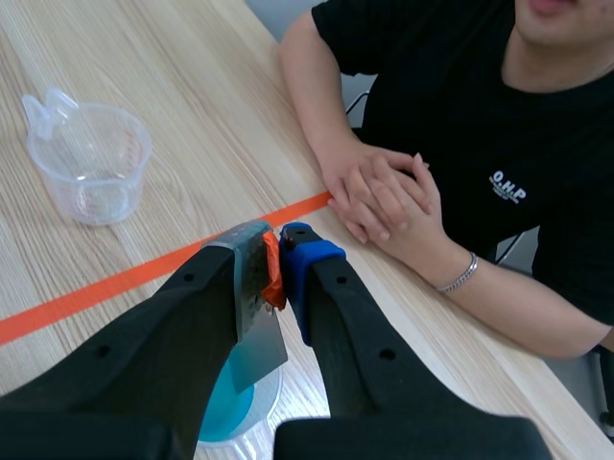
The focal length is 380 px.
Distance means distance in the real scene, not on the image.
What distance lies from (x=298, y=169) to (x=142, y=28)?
31.8cm

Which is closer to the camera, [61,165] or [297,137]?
[61,165]

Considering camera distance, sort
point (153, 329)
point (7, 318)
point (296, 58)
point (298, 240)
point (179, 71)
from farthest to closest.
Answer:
point (296, 58) → point (179, 71) → point (7, 318) → point (298, 240) → point (153, 329)

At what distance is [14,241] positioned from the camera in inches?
13.17

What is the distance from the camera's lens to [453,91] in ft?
1.675

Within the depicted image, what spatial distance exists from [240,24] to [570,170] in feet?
1.856

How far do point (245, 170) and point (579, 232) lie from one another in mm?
444

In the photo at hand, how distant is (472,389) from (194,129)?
0.472 metres

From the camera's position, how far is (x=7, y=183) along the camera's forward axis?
1.174 ft

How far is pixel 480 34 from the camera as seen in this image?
0.475 meters

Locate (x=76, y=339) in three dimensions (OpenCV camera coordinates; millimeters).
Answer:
(-200, 95, 314)

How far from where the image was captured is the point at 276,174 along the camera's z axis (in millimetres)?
501

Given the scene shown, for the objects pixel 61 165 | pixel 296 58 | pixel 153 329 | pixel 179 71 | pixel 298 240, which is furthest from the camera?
pixel 296 58

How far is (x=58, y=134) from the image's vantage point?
33.6 centimetres

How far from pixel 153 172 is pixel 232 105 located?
0.170m

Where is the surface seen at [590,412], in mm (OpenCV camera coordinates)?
(1146, 764, 1530)

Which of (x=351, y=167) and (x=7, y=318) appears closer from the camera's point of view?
(x=7, y=318)

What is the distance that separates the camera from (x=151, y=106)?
47.9cm

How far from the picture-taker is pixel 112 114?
34.6 cm

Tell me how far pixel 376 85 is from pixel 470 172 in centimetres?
20.6

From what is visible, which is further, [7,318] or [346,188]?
[346,188]

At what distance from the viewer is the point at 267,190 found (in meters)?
0.481

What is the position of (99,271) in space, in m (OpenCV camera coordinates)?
(-0.200, 0.041, 0.349)
